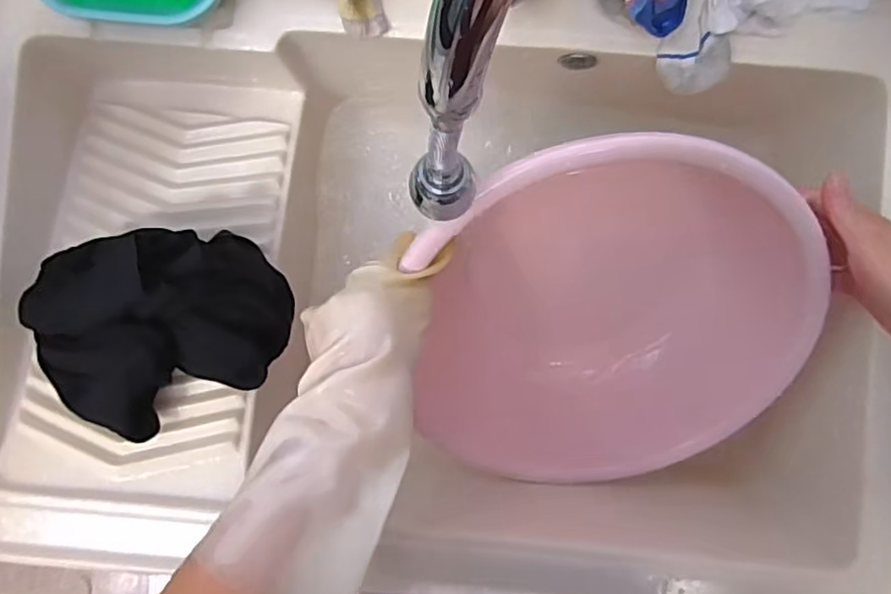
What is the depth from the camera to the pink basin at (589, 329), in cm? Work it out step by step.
Opposite edges: (400, 267), (830, 264)
Physical size across the line of sight ≈ 35.1 cm
Apparent size = √((830 - 400)² + (267 - 264)²) = 430 px
Focal length ≈ 650 px
Depth = focal length · physical size / apparent size = 650 · 35.1 / 430 = 53.1 cm
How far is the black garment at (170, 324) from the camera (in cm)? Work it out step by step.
Opposite edges: (18, 320), (293, 320)
Physical size across the line of sight ≈ 20.8 cm
Apparent size = 293 - 18 = 275 px
Depth = focal length · physical size / apparent size = 650 · 20.8 / 275 = 49.2 cm
